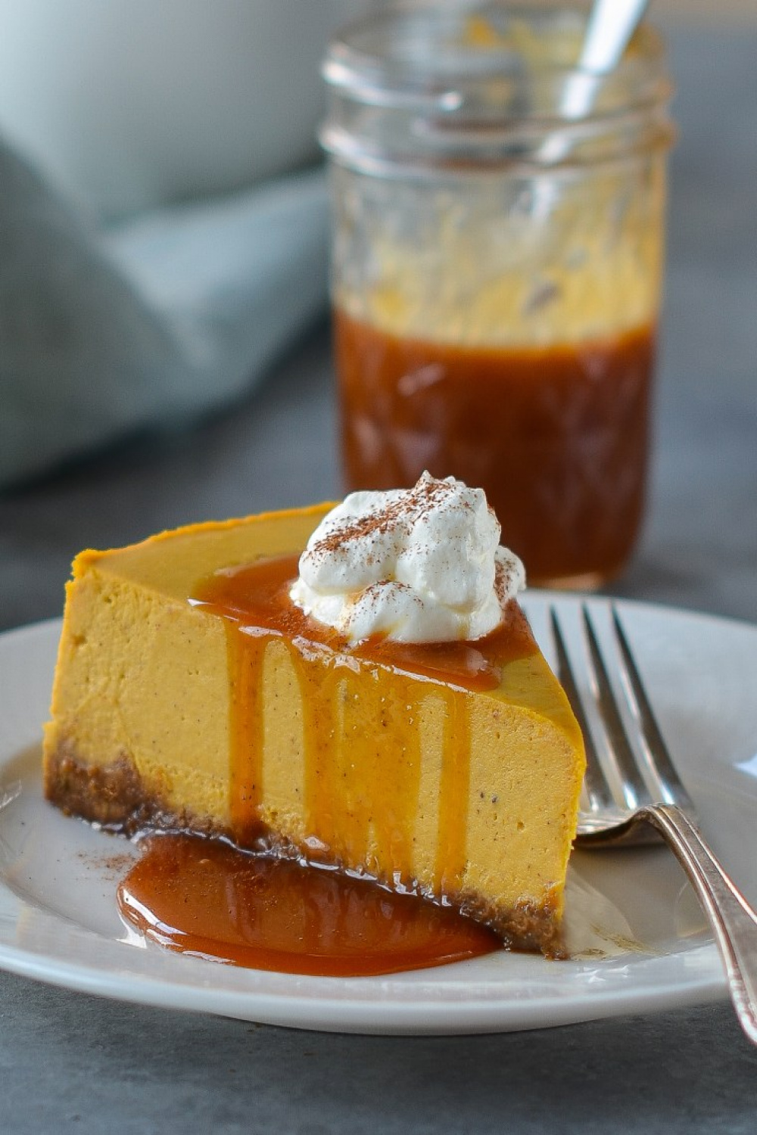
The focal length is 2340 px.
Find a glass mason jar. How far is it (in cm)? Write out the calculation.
Position in the image: (498, 270)
Opposite edges: (466, 7), (543, 583)
Size in pixels = √((543 − 466)² + (583 − 7)²) = 581 px
True size ≈ 12.4 cm
Distance = focal length × true size ÷ size in pixels = 2340 × 12.4 ÷ 581 = 49.9 cm
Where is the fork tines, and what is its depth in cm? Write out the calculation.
Position in the image: (612, 712)
Opposite edges: (575, 605), (641, 803)
Size in pixels = √((641 − 575)² + (803 − 605)²) = 209 px
True size ≈ 3.8 cm
Distance = focal length × true size ÷ size in pixels = 2340 × 3.8 ÷ 209 = 42.5 cm
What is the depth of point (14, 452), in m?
0.566
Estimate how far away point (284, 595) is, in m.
0.394
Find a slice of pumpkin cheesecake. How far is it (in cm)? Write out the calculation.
Position in the image: (326, 705)
Opposite edges: (67, 623), (580, 782)
Size in pixels = √((580 − 67)² + (782 − 623)²) = 537 px
True size ≈ 8.8 cm
Distance = focal length × true size ÷ size in pixels = 2340 × 8.8 ÷ 537 = 38.3 cm
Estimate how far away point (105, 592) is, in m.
0.400
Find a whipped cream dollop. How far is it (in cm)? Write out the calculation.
Position in the image: (409, 564)
Opposite edges: (301, 573), (518, 560)
Size in pixels = √((518 − 301)² + (573 − 560)²) = 217 px
True size ≈ 3.6 cm
Distance = focal length × true size ÷ size in pixels = 2340 × 3.6 ÷ 217 = 38.8 cm
